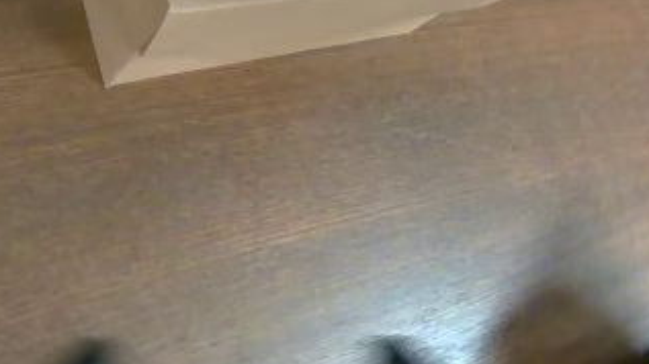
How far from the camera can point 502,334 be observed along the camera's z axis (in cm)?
41.0

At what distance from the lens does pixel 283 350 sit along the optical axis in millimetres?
334

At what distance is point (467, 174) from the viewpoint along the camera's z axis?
41.5 cm

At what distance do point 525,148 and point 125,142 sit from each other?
0.261 m

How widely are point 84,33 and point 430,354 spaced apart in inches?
9.84

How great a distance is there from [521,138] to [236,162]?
7.97 inches

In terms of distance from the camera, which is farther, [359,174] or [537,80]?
[537,80]

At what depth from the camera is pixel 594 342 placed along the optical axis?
448mm

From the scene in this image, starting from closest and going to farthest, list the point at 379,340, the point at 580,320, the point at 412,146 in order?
the point at 379,340, the point at 412,146, the point at 580,320

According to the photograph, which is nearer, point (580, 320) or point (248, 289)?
point (248, 289)

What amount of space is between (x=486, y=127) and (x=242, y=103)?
6.58 inches

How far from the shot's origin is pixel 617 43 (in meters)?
0.511

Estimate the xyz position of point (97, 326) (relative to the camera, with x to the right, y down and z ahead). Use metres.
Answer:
(-0.100, 0.064, 0.288)

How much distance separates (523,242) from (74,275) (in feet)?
0.893

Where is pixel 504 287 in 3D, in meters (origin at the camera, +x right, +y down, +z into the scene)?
(0.106, 0.062, 0.416)

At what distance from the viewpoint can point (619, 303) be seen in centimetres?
46.7

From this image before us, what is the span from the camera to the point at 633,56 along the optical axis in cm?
52.0

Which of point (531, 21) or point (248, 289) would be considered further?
point (531, 21)

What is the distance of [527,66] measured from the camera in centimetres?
45.7

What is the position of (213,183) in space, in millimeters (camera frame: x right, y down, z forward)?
(-55, 0, 328)

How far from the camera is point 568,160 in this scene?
1.517ft

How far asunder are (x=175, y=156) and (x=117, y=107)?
36mm

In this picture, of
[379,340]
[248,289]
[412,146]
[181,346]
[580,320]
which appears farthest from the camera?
[580,320]
